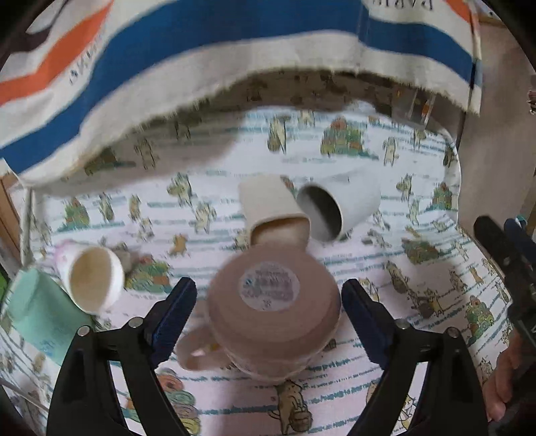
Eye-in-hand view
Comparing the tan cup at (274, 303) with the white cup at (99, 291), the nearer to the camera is the tan cup.
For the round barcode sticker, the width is 3 centimeters.
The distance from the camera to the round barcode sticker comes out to 11 centimeters.
